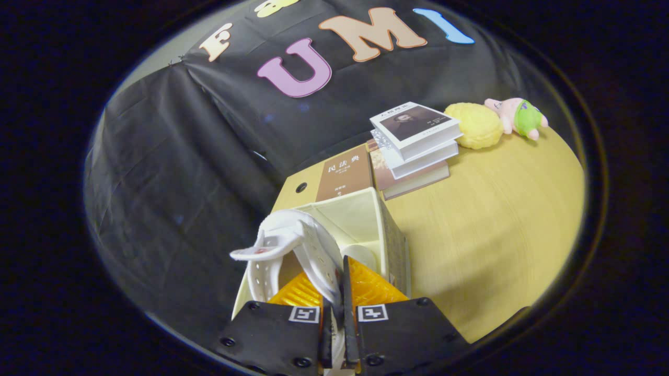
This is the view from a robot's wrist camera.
**Give the pixel coordinates of a brown book. Not visible? Then just say none.**
x=342, y=175

**Can you see the storage box? Answer yes or no.**
Yes.

**Tell which is farther away: the surface at x=388, y=112 or the surface at x=331, y=127.**
The surface at x=331, y=127.

**Is the surface at x=390, y=197 further away from the camera than the surface at x=422, y=278? Answer yes or no.**
Yes.

